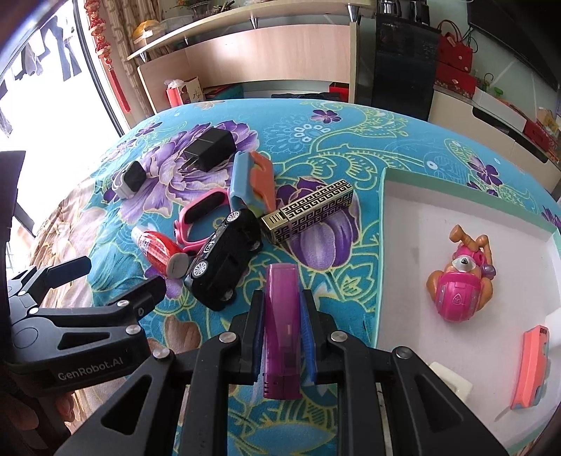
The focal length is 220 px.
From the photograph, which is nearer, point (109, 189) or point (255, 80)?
point (109, 189)

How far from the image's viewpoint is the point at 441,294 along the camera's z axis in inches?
3.83

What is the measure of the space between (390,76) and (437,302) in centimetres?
116.6

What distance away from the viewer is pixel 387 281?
131 millimetres

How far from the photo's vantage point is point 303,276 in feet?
0.476

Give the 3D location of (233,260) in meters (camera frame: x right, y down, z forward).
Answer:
(-0.030, 0.012, 0.138)

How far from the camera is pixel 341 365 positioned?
0.065 m

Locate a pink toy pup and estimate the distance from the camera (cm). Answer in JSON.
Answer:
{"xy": [461, 284], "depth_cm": 8.6}

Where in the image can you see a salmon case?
(529,368)

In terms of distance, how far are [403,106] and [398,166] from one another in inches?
41.05

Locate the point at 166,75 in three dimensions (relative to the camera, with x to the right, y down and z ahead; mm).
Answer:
(-762, -1112, 968)

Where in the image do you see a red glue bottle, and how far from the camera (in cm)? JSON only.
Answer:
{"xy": [160, 251], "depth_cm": 14.0}

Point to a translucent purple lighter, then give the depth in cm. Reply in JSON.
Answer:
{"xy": [281, 316], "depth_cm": 11.0}

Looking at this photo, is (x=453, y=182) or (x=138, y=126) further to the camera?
(x=138, y=126)

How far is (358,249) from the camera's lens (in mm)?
152

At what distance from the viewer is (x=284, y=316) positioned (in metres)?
0.110

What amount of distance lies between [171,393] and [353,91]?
989 millimetres

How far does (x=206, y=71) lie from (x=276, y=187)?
1616 millimetres

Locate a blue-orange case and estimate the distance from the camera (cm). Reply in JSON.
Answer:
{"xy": [251, 182], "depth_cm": 16.3}

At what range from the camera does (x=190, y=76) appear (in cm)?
115.3

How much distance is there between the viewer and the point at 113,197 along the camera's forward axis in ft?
0.772

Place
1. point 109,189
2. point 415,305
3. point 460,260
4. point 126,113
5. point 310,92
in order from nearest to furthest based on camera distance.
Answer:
point 460,260 < point 415,305 < point 109,189 < point 126,113 < point 310,92

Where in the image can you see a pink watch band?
(197, 215)
